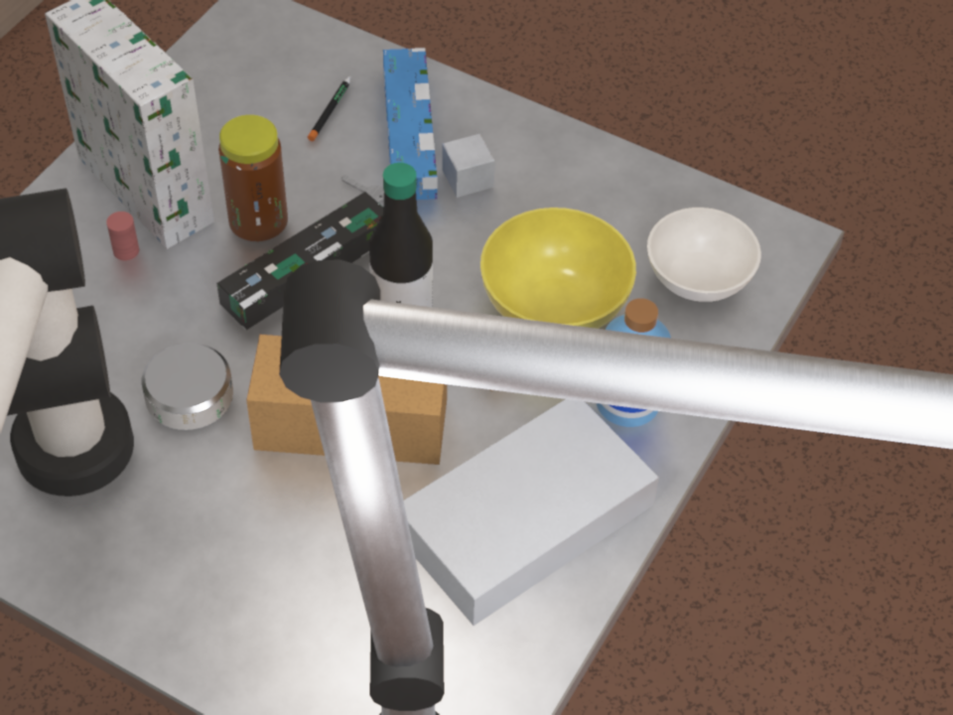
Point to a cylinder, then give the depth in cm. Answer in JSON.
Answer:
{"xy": [122, 235], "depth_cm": 173.0}

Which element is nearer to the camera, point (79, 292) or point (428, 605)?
point (428, 605)

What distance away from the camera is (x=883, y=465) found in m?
2.486

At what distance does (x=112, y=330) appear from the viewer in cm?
170.4

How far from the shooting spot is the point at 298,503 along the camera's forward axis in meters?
1.584

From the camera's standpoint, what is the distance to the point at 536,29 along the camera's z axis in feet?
9.980

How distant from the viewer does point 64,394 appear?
1481 millimetres

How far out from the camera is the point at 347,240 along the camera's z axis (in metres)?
1.736

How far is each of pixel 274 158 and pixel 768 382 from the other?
0.850 meters

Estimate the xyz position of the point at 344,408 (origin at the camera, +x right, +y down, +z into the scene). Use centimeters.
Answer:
(-7.7, 3.0, 99.5)

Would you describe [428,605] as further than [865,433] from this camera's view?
Yes

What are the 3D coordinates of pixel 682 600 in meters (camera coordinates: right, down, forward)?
(0.283, 0.334, 2.342)

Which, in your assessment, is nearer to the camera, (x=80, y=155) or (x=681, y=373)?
(x=681, y=373)

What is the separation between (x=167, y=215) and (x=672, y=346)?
0.892 metres

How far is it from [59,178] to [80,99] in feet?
0.409

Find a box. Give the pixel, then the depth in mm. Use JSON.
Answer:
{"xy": [314, 242], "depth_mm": 1734}

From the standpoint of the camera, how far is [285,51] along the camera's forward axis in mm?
1957

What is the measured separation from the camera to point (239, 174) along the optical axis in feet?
5.554

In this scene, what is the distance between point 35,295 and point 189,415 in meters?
0.257
